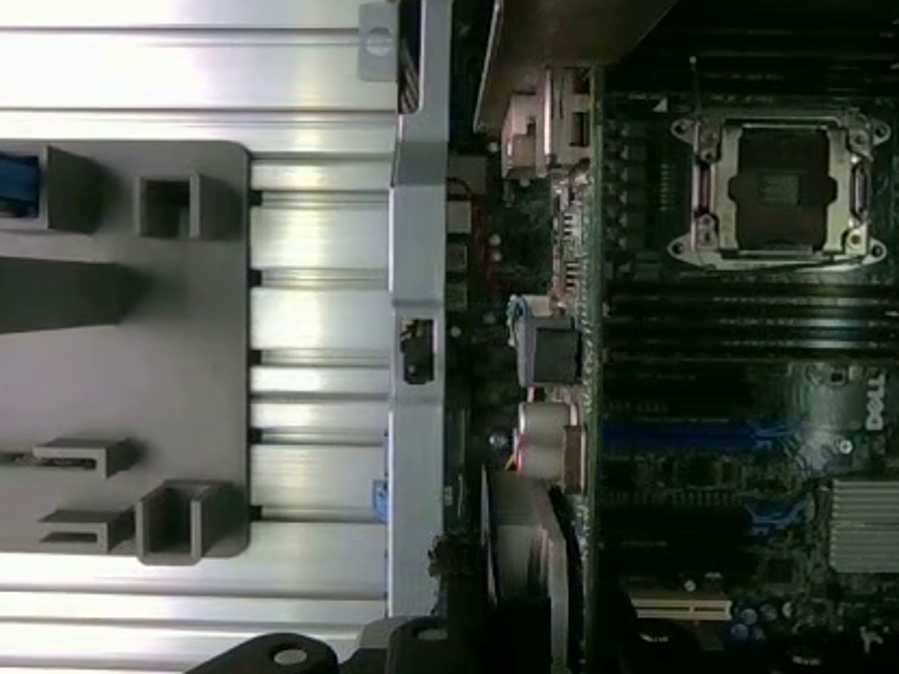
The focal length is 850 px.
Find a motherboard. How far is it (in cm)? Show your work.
Pixel: (792, 260)
Edges: (786, 20), (786, 636)
Apparent span = 636 - 20 = 616 px
Physical span ~ 29.3 cm
Distance from the camera = focal length * physical span / apparent span = 850 * 29.3 / 616 = 40.4 cm
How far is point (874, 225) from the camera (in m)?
0.400
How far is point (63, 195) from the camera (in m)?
0.392
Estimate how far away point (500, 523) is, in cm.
14.0
